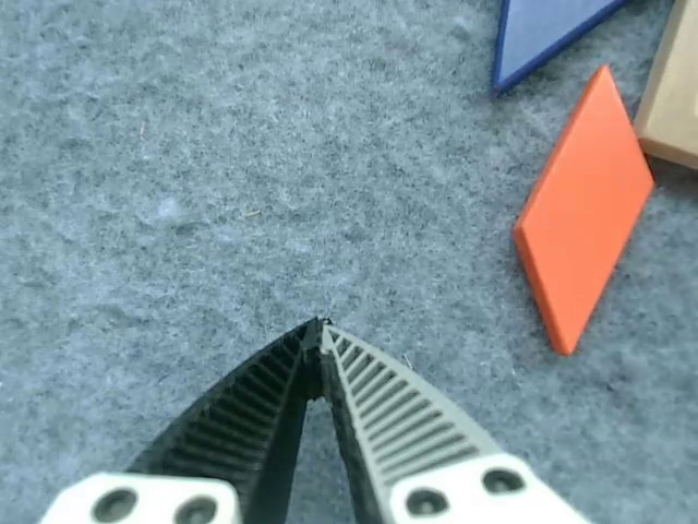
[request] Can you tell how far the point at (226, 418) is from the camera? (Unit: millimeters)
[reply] 93
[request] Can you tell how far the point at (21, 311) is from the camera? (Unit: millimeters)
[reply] 139
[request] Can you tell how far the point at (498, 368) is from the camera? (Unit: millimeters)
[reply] 130
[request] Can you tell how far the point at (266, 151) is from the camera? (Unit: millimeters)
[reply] 139
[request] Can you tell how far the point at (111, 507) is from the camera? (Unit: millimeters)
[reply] 71
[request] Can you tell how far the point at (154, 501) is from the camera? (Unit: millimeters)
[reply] 70
